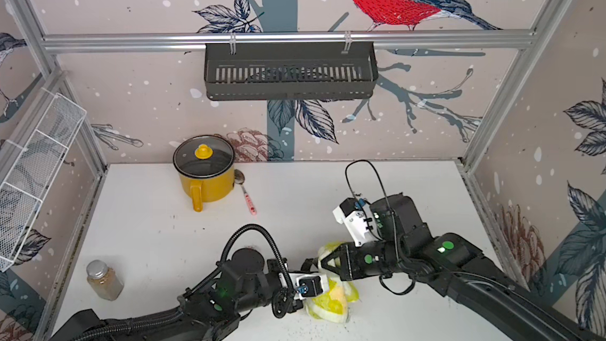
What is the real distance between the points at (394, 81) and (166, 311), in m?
0.848
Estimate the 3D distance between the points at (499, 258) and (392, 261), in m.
0.578
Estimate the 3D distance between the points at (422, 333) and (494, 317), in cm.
43.0
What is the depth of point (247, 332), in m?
0.894
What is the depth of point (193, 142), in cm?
112.6
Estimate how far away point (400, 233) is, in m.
0.601
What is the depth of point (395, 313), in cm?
91.8
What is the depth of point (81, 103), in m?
1.100
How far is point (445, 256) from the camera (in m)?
0.547
